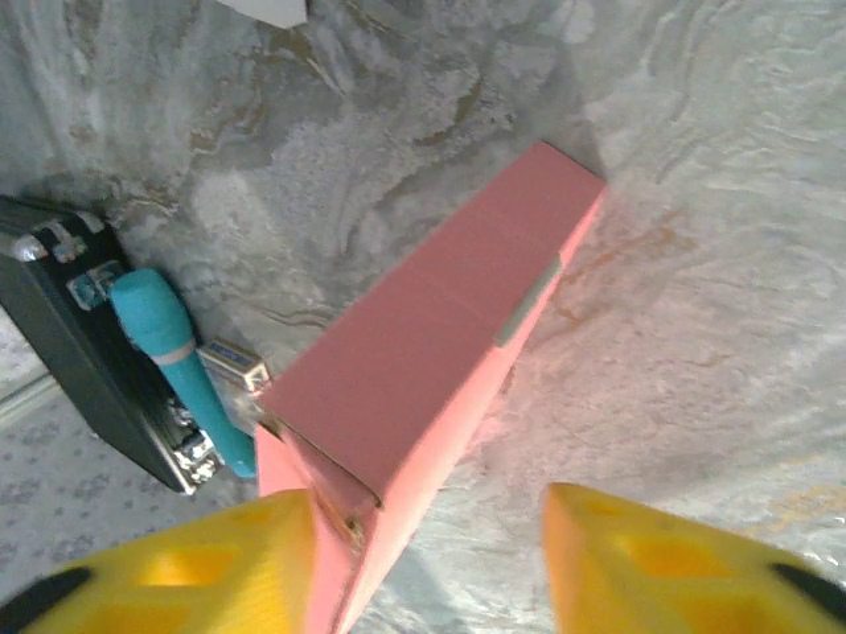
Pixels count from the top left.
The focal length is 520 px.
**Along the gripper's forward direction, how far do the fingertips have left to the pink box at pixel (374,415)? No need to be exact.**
10 millimetres

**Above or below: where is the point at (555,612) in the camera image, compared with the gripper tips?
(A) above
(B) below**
B

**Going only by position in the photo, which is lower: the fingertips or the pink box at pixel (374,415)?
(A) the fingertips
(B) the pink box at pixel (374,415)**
A

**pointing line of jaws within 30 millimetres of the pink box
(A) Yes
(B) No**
A

